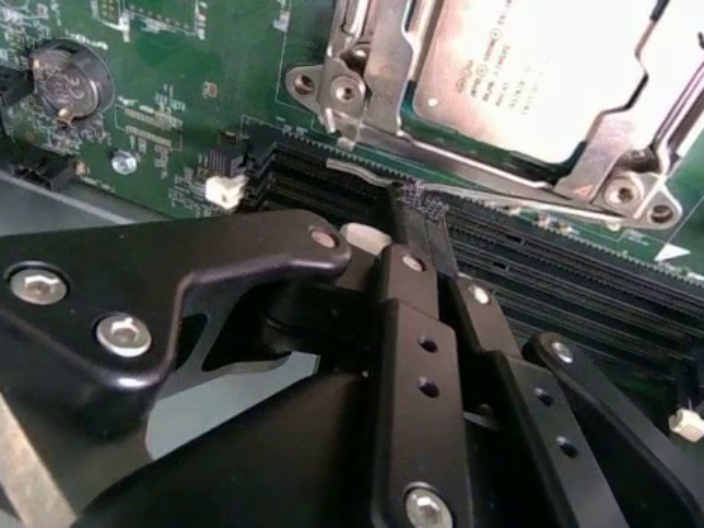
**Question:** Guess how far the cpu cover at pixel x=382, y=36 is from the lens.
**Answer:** 129 mm

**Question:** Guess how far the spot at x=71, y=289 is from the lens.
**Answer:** 76 mm

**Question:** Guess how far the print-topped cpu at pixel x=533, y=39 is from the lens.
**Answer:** 119 mm

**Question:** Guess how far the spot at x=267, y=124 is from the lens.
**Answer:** 162 mm

